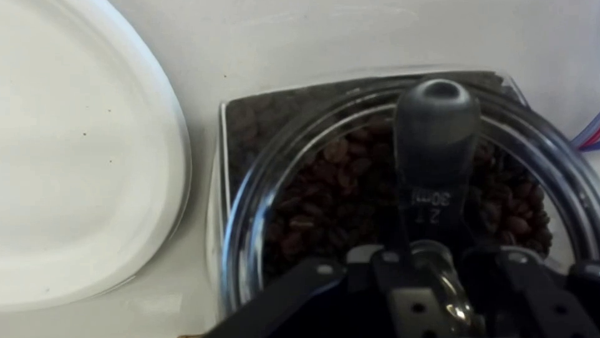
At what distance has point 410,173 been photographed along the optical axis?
0.540ft

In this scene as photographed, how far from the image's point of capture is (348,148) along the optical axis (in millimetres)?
187

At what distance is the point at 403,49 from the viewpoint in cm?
26.0

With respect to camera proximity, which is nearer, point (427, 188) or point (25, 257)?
point (427, 188)

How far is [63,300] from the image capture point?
299 millimetres

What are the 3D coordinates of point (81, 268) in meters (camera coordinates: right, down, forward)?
(-0.135, 0.062, 0.296)

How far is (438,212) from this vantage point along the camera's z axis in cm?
16.7

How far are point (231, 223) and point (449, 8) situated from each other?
0.555ft

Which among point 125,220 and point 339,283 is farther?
point 125,220

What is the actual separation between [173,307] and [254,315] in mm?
261

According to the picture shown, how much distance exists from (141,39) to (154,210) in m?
0.097

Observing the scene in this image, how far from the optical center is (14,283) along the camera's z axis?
0.298 m

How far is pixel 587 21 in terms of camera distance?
260 millimetres

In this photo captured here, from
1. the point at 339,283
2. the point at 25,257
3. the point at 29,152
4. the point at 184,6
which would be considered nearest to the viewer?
the point at 339,283

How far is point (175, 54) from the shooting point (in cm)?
25.2

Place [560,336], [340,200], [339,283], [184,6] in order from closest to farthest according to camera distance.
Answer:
[560,336]
[339,283]
[340,200]
[184,6]

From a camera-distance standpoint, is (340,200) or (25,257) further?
(25,257)

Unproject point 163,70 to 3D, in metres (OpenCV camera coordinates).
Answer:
(-0.072, -0.052, 0.255)

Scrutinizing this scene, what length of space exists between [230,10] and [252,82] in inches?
1.52

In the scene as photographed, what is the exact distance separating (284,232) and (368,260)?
0.061m

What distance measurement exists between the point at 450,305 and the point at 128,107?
199 mm

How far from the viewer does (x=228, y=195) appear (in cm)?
18.6

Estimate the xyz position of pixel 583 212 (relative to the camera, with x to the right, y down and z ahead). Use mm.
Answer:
(110, 17, 168)
